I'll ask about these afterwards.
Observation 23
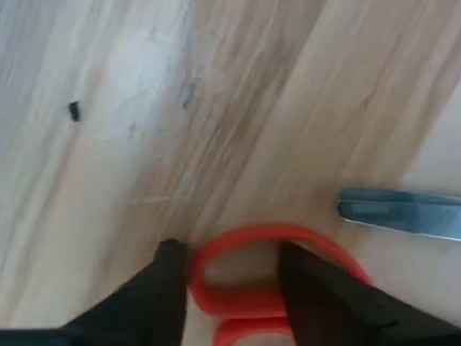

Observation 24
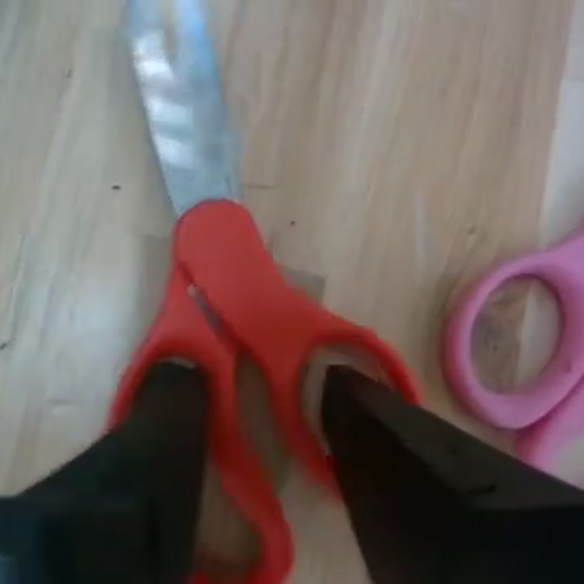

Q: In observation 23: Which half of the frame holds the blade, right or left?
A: Right.
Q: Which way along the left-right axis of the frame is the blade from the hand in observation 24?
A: Left.
